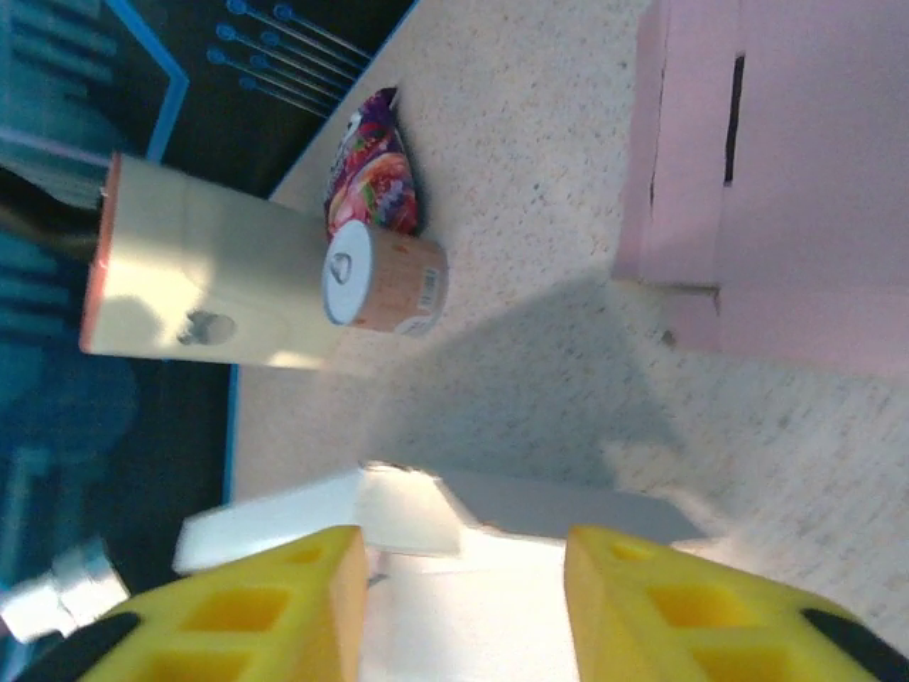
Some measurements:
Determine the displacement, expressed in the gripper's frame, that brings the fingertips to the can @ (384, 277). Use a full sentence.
In gripper coordinates, the offset from the fingertips to the can @ (384, 277) is 5.0 cm left, 4.9 cm down and 27.8 cm forward.
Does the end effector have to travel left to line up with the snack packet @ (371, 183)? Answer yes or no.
yes
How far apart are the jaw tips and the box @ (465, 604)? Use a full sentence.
The Euclidean distance from the gripper fingertips to the box @ (465, 604) is 26.8 cm.
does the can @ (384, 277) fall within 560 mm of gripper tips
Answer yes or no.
yes
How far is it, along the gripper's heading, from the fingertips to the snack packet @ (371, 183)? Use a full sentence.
The fingertips would draw even with the snack packet @ (371, 183) after a forward move of 38.1 cm.
